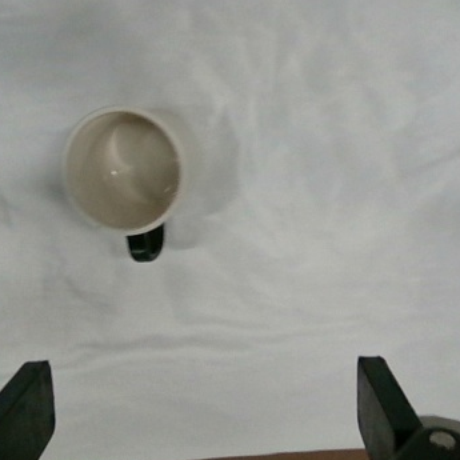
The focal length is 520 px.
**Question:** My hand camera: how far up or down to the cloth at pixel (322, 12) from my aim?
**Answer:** Up: 0.166 m

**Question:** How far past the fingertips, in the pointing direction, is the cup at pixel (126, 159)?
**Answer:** About 0.297 m

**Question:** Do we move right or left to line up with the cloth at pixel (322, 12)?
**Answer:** Right

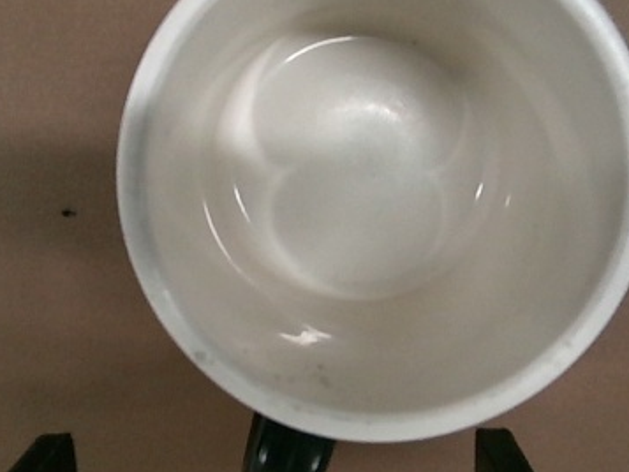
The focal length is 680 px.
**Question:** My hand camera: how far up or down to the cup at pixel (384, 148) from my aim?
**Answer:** Up: 0.069 m

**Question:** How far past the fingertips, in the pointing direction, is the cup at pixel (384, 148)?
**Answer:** About 0.047 m

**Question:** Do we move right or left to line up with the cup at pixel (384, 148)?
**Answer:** Right

